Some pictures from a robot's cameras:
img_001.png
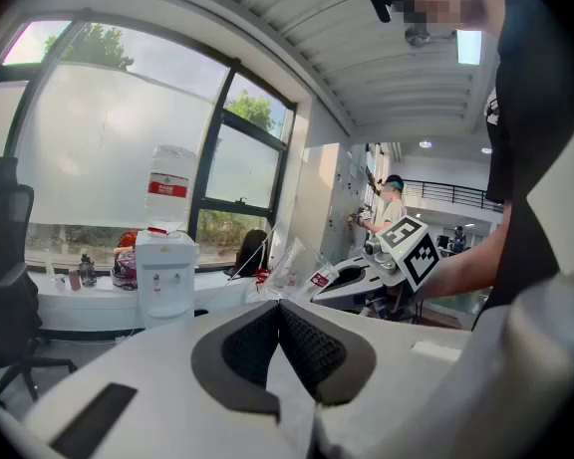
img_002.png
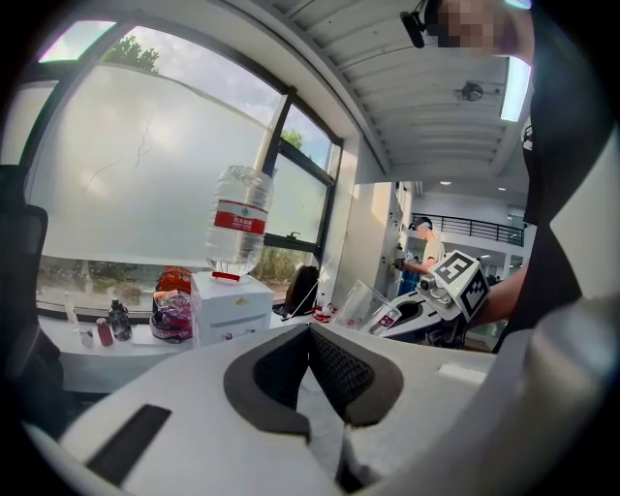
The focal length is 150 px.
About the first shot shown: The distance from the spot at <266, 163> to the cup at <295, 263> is 168.0 centimeters.
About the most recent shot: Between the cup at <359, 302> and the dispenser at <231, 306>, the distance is 47.6 centimeters.
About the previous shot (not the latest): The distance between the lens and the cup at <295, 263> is 19.0 centimeters.
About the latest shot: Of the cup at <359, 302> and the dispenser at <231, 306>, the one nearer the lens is the cup.
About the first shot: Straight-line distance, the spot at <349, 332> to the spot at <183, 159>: 87.3 centimeters.
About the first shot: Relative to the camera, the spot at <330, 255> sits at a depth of 157.1 centimeters.
